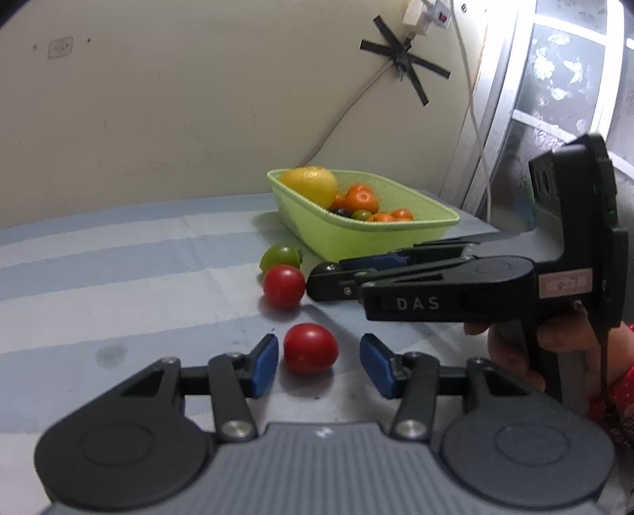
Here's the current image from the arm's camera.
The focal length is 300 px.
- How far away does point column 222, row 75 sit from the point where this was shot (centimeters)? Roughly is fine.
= 29
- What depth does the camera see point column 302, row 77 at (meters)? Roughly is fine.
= 0.35
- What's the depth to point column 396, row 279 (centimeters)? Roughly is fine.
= 14
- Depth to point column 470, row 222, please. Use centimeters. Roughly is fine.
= 48
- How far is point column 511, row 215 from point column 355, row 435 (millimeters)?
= 712
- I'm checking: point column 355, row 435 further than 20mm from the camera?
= Yes.
